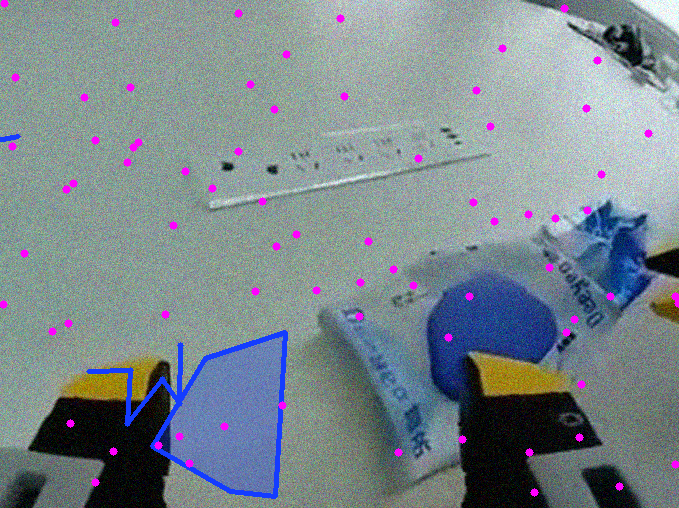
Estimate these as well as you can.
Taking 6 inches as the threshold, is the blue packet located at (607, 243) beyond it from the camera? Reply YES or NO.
YES

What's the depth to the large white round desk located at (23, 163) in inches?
9.6 inches

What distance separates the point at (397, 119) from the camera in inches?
15.7 inches

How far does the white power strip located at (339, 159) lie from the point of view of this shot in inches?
13.3 inches

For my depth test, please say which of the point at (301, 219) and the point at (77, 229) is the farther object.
the point at (301, 219)

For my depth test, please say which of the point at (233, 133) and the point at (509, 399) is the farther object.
the point at (233, 133)

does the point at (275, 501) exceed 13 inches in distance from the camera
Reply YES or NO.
NO

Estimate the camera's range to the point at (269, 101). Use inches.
14.3 inches

